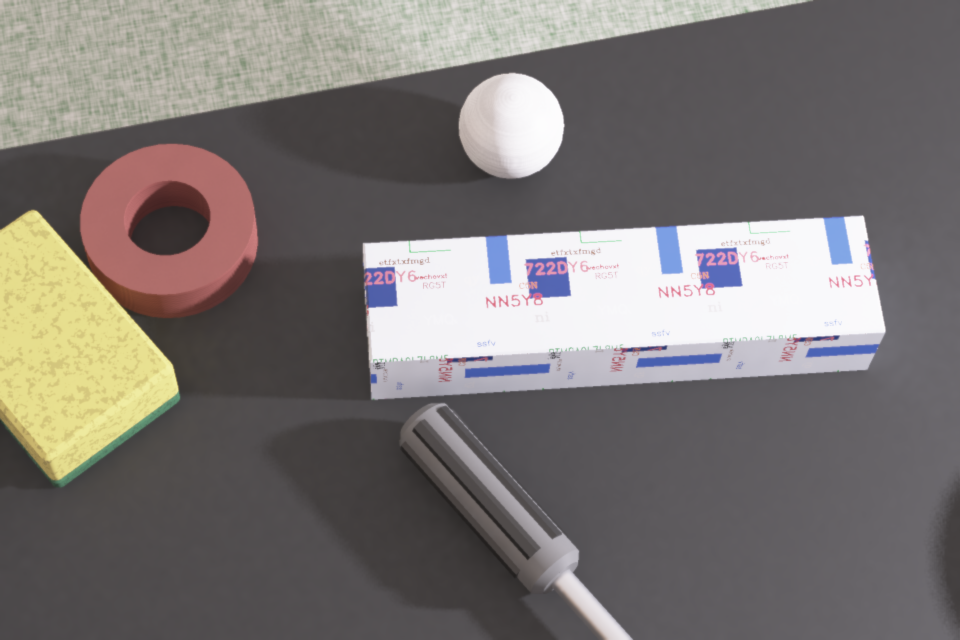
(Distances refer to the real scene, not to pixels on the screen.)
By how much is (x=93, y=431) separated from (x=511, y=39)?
1.270m

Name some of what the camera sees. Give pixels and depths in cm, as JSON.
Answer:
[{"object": "ball", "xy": [511, 126], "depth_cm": 74.2}, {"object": "screwdriver", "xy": [500, 511], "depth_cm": 68.7}]

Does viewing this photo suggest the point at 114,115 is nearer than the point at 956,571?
No

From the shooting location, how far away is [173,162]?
75.0 cm

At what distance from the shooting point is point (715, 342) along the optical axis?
0.709 m

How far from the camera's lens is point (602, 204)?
77.0 cm

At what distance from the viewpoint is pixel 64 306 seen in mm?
712

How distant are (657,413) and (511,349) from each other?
65 millimetres

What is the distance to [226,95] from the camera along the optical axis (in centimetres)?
187.6

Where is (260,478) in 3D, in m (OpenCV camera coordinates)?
(-0.079, 0.057, 0.715)

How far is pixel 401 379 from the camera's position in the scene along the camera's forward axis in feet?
2.348

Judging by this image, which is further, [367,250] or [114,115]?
[114,115]

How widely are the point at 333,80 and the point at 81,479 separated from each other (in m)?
1.209

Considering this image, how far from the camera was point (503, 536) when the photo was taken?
0.687 meters

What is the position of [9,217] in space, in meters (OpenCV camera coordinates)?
(-0.179, -0.039, 0.759)

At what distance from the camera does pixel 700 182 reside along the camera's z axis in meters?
0.776

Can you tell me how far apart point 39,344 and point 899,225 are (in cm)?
32.8
